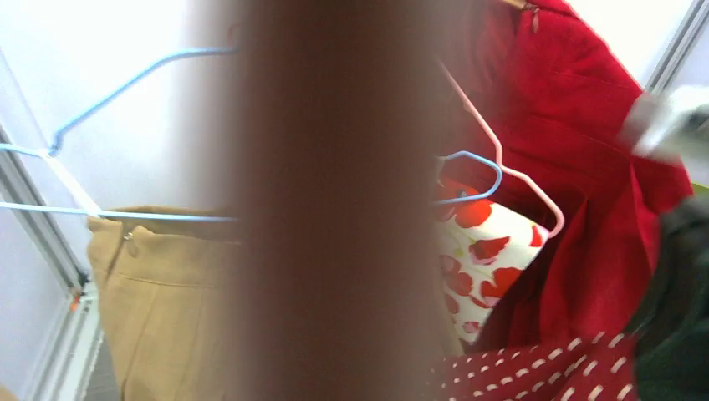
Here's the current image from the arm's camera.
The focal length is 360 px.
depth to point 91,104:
0.599 m
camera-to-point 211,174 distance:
0.715 m
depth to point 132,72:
0.575 m
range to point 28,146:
0.553 m
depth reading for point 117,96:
0.595 m
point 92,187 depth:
0.670 m
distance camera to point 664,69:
0.668 m
